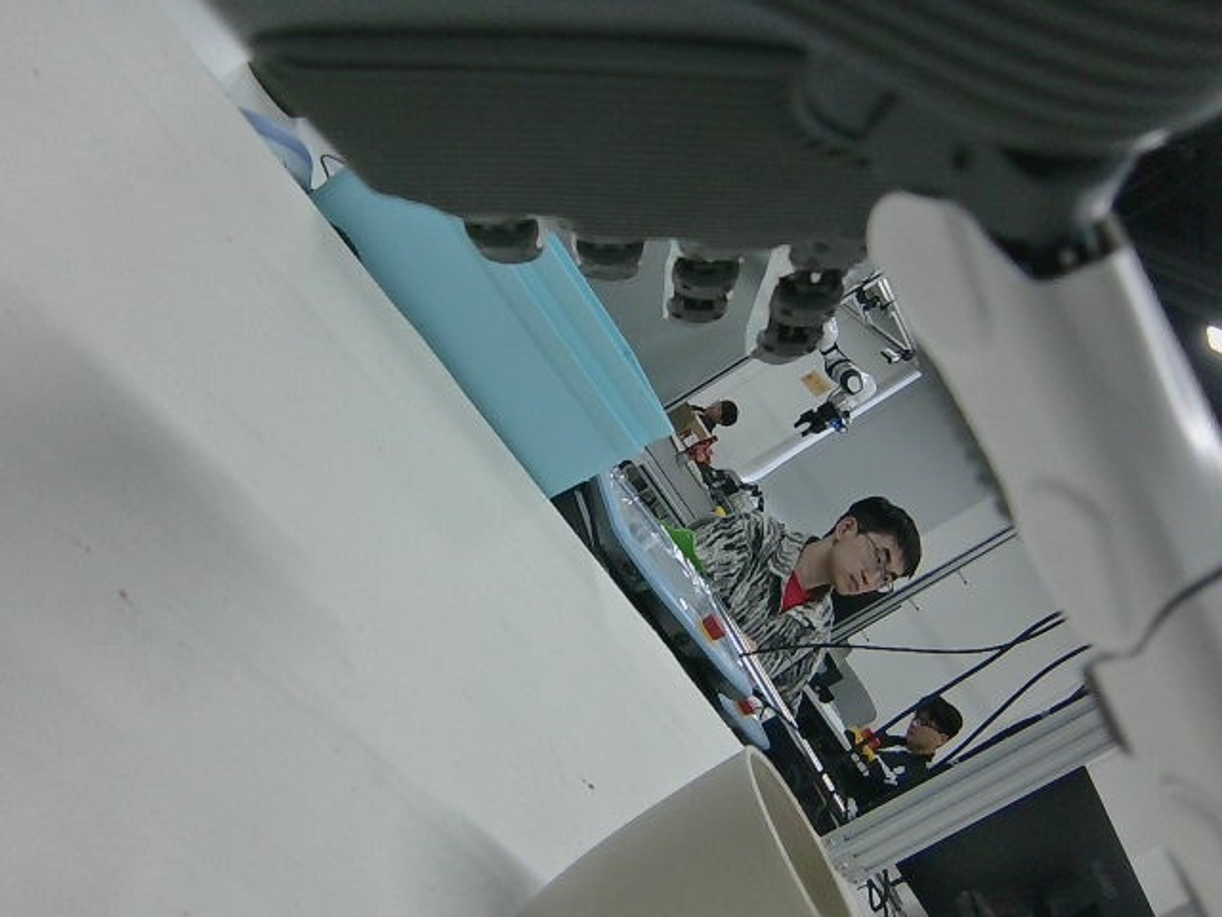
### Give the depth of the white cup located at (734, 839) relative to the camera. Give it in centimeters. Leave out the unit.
26.0

